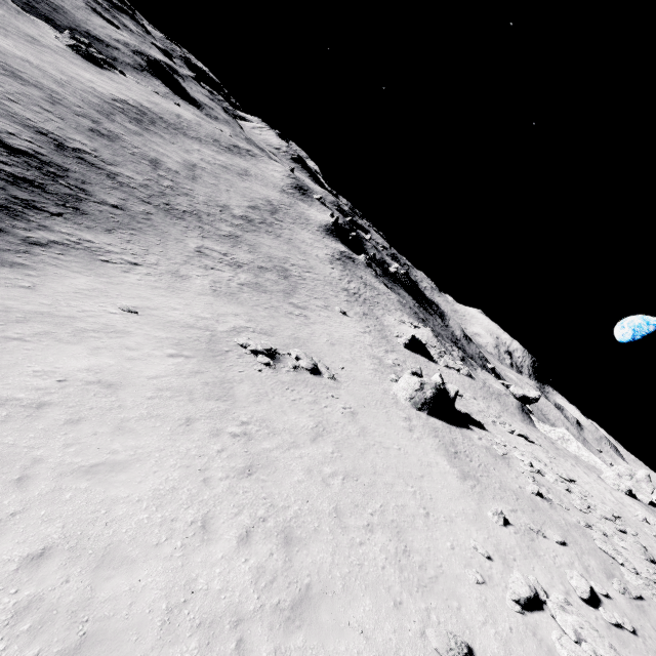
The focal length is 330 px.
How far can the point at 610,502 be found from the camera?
22484mm

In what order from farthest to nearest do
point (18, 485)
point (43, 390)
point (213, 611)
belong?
point (43, 390) → point (18, 485) → point (213, 611)

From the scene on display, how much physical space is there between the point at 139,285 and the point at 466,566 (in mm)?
22936

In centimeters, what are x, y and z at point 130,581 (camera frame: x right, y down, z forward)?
(-397, 511, 661)

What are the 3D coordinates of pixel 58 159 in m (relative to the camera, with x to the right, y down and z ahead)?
(-24.08, -15.09, 29.36)

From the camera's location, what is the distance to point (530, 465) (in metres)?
22.1

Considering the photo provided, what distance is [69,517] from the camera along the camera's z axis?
23.9 ft

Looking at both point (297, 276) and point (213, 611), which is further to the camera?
point (297, 276)

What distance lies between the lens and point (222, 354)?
60.1 ft

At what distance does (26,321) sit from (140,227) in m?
20.7

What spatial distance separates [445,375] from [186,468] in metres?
38.2

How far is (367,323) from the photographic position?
48406mm

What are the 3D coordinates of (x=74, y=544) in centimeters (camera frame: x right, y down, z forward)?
(-528, 451, 683)

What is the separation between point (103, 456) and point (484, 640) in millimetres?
11230

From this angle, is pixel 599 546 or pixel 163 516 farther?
pixel 599 546

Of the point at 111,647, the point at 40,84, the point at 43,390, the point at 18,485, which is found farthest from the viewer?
the point at 40,84

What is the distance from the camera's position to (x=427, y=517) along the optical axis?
12.4 m

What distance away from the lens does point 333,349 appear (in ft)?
96.2

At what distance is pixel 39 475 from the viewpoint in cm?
786

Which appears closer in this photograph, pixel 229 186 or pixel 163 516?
pixel 163 516

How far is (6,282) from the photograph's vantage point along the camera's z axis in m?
14.5

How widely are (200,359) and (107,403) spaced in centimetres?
578

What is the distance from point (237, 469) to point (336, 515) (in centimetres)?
352
